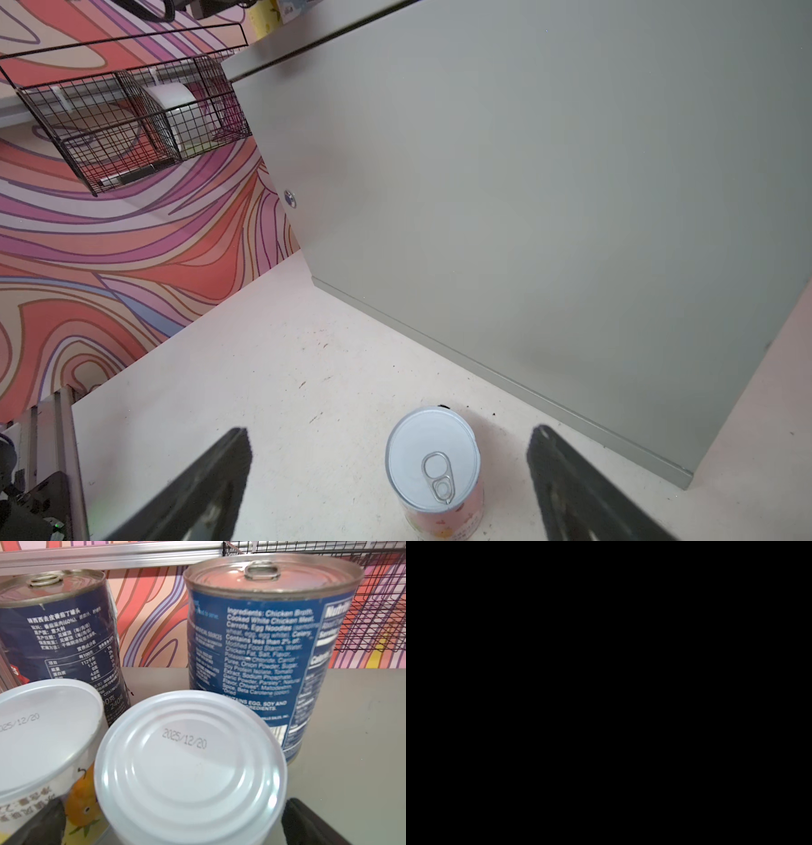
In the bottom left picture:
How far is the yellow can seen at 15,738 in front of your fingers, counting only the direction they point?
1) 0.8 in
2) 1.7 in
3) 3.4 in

1

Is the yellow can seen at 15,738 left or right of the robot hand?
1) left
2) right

1

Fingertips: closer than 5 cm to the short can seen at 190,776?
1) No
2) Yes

2

